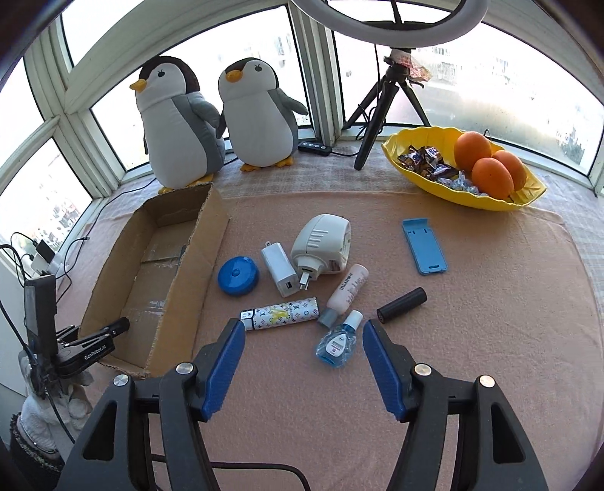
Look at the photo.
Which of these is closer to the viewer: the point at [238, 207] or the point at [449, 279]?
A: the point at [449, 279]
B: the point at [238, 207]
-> A
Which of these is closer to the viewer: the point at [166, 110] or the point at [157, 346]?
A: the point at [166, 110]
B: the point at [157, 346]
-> B
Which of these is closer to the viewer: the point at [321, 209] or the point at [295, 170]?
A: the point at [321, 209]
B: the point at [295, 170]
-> A
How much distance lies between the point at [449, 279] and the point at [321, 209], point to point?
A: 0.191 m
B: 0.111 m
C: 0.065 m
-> A
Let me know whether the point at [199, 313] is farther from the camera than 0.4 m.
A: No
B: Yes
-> A
